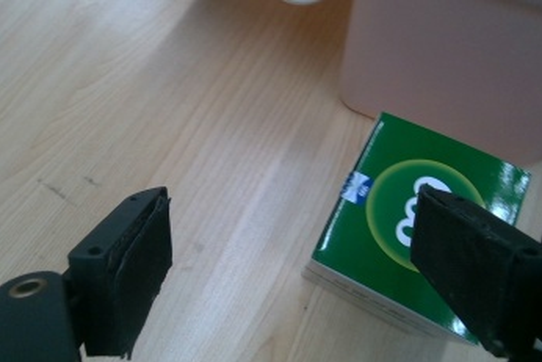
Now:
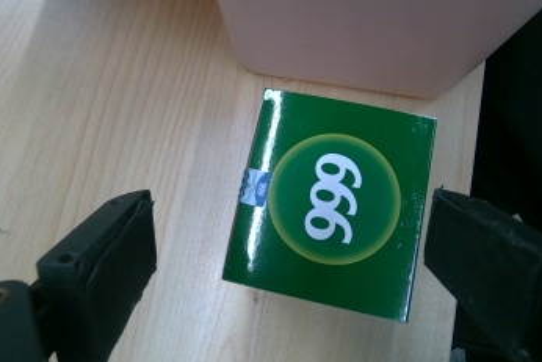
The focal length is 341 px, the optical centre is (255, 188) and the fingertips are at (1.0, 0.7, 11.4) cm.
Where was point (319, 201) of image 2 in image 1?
[413, 214]
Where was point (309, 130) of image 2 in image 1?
[414, 154]
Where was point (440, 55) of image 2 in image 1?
[533, 128]
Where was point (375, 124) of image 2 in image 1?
[473, 163]
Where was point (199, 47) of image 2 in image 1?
[306, 77]
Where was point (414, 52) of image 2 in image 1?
[509, 119]
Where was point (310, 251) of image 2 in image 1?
[397, 255]
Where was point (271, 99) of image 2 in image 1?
[386, 120]
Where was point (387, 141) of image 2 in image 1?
[482, 179]
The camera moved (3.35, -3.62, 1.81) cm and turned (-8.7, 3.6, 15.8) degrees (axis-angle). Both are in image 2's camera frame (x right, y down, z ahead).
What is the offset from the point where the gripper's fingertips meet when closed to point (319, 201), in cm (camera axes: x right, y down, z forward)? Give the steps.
In image 1: (413, 214)
Lens distortion: small
Corrected for the turn = (413, 214) rotated by (8.7, -3.6, -15.8) degrees = (383, 122)
Disparity in y = 122 - 201 = -79 px
Pixels from centre = 122 - 188 = -66 px
Depth = (focal length × move down - pixels from centre × move ahead) / disparity = (341 × (-3.62) - (-66) × 1.81) / (-79) = (-1234.42 - (-119.46)) / (-79) = -1114.96 / (-79) = 14.1 cm
Right of the camera = (x - centre x) × depth / focal length = (319 - 255) × 14.1 / 341 = 2.6 cm
Down from the camera = (y - centre y) × depth / focal length = (201 - 188) × 14.1 / 341 = 0.5 cm
Offset = (right, down, depth) - fingertips = (2.6, 0.5, 14.1) - (1.0, 0.7, 11.4) = (1.6, -0.2, 2.7) cm
Between the fingers? no
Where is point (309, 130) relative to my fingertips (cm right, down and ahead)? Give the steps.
In image 1: (414, 154)
Lens distortion: small
Corrected for the turn = (414, 154) rotated by (8.7, -3.6, -15.8) degrees = (372, 63)
Disparity in y = 63 - 130 = -67 px
Pixels from centre = 63 - 188 = -125 px
Depth = (focal length × move down - pixels from centre × move ahead) / disparity = (341 × (-3.62) - (-125) × 1.81) / (-67) = (-1234.42 - (-226.25)) / (-67) = -1008.17 / (-67) = 15.0 cm
Right of the camera = (x - centre x) × depth / focal length = (309 - 255) × 15.0 / 341 = 2.4 cm
Down from the camera = (y - centre y) × depth / focal length = (130 - 188) × 15.0 / 341 = -2.6 cm
Offset = (right, down, depth) - fingertips = (2.4, -2.6, 15.0) - (1.0, 0.7, 11.4) = (1.4, -3.3, 3.6) cm
Between the fingers? no
